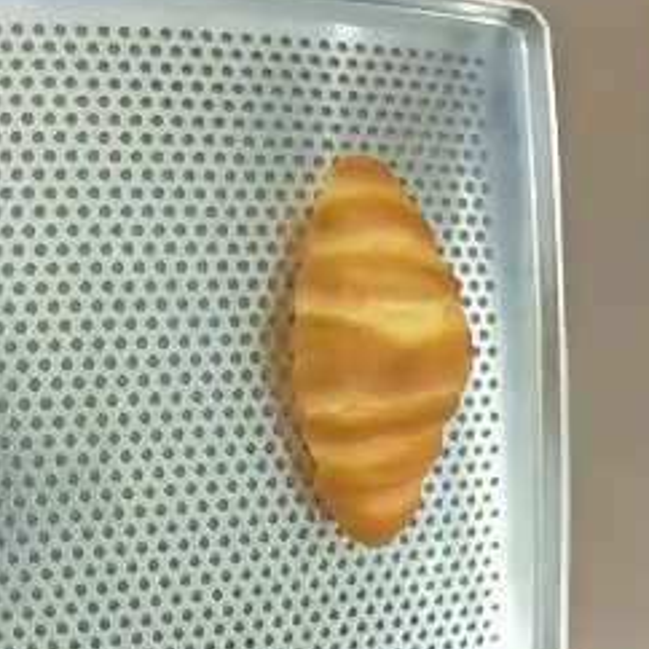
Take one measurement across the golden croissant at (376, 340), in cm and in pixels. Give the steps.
Actual size ≈ 14.6 cm
Edge pixels: (376, 159), (376, 545)
Apparent size = 545 - 159 = 386 px
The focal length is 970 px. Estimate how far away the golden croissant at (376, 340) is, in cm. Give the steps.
Distance from the camera = focal length × actual size / apparent size = 970 × 14.6 / 386 = 36.7 cm
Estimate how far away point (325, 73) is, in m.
0.376
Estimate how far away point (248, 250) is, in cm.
37.0
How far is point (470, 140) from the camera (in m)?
0.399
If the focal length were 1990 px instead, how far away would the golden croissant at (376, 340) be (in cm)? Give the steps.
Distance from the camera = focal length × actual size / apparent size = 1990 × 14.6 / 386 = 75.3 cm
